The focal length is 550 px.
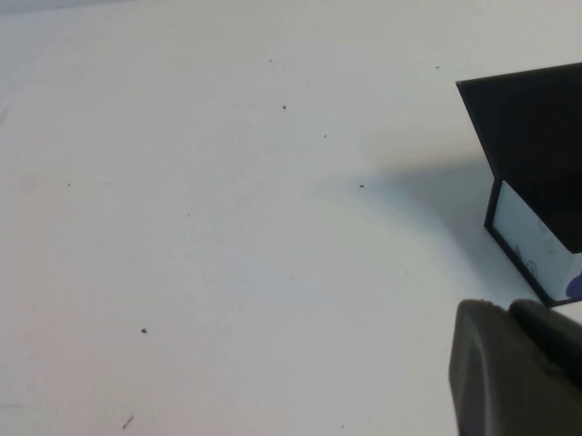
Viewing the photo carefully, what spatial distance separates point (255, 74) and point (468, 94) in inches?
11.03

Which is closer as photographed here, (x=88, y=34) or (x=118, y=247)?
(x=118, y=247)

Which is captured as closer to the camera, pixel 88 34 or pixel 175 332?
pixel 175 332

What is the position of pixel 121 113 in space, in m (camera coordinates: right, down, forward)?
(-0.154, -0.103, 0.512)

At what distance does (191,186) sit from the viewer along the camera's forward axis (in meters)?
0.417

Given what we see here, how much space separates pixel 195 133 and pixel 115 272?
0.527ft

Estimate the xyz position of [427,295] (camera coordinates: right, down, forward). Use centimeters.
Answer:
(8.0, 4.0, 31.4)

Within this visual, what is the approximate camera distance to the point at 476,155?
404 mm

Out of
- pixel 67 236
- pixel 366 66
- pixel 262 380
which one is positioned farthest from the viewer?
pixel 366 66

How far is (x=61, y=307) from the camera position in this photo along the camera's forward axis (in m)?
0.340

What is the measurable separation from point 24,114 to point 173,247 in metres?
0.269

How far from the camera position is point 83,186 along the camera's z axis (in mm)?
433

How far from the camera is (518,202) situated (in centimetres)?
29.9

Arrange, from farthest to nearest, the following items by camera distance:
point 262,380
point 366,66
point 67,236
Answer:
point 366,66, point 67,236, point 262,380

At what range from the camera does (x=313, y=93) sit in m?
0.501

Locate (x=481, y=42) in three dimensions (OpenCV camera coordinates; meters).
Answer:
(0.187, -0.177, 0.534)

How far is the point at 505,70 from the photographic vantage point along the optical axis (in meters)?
0.490

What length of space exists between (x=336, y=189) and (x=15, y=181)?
0.261m

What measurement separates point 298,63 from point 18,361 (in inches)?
14.66

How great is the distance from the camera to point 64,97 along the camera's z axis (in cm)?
55.0

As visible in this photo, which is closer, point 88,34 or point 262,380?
point 262,380

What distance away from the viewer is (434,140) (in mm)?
424

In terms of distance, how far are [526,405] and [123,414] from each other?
0.250 m
